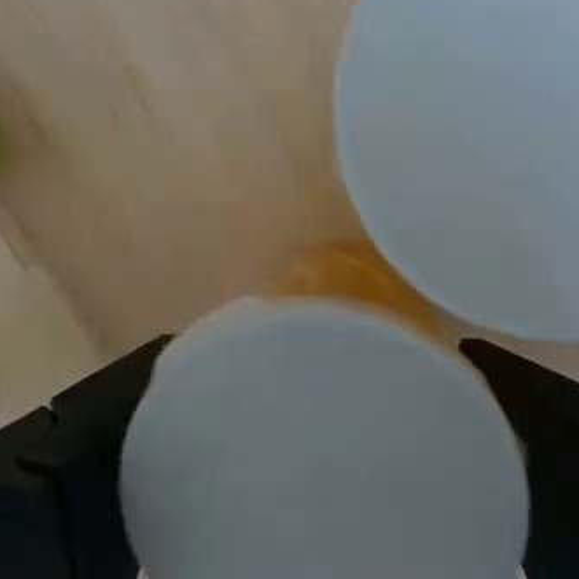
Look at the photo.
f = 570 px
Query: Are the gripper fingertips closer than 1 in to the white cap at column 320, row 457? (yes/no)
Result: no
